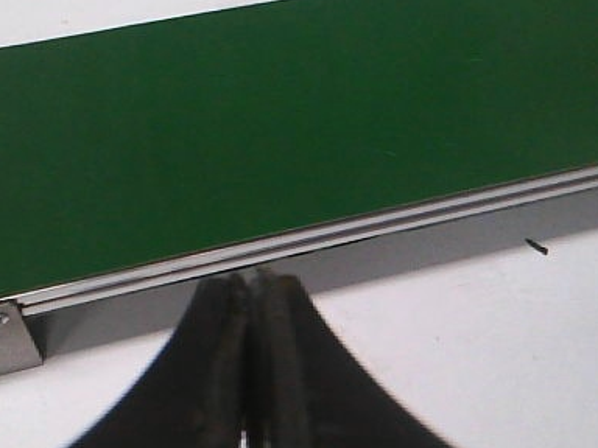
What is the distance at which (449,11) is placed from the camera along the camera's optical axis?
0.43m

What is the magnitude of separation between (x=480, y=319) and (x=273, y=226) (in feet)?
0.43

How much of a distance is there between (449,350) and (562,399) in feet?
0.19

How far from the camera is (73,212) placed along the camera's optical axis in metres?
0.35

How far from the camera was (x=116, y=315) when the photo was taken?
39.9 centimetres

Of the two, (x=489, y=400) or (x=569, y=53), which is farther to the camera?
(x=569, y=53)

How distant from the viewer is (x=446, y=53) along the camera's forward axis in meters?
0.42

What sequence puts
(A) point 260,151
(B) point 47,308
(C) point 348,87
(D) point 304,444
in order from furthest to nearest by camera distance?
(C) point 348,87
(A) point 260,151
(B) point 47,308
(D) point 304,444

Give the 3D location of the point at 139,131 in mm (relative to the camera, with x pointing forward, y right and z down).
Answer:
(374, -80, -46)

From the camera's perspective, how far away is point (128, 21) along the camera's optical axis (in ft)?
1.67

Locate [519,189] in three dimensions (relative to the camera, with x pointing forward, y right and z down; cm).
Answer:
(37.9, 10.6, -1.7)

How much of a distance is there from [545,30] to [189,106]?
0.21 m

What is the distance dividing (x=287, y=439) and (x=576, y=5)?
1.393 ft

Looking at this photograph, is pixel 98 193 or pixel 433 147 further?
pixel 433 147

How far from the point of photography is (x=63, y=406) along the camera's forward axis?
14.67 inches

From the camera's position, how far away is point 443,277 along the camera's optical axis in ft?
1.40

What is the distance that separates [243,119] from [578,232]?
0.670 feet

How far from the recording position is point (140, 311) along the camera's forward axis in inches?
15.80

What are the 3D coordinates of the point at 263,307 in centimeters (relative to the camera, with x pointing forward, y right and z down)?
(10.8, -0.5, 1.2)

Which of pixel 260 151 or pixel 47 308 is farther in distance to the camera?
pixel 260 151

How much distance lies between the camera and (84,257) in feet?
1.10

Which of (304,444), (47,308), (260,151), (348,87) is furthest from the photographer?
(348,87)

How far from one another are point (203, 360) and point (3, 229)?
277 mm
